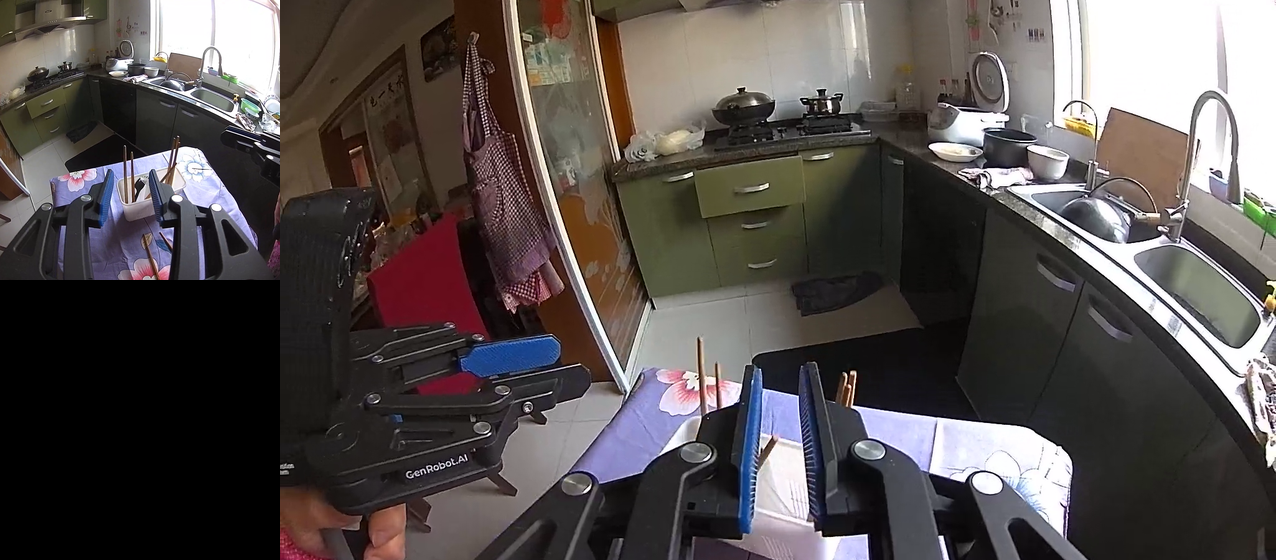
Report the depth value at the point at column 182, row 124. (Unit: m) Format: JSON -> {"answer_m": 0.936}
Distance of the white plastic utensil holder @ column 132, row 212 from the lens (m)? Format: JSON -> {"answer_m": 0.273}
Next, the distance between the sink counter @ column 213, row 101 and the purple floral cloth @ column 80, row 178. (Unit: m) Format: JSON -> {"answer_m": 1.183}
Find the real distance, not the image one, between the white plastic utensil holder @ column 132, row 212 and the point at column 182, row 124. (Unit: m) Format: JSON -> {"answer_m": 0.792}
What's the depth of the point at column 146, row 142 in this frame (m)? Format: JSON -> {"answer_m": 1.389}
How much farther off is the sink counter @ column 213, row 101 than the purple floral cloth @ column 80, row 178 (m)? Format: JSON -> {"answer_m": 0.596}
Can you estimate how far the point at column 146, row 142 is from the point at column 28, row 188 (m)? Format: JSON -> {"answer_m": 1.442}
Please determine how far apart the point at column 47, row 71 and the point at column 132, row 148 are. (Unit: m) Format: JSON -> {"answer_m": 1.515}
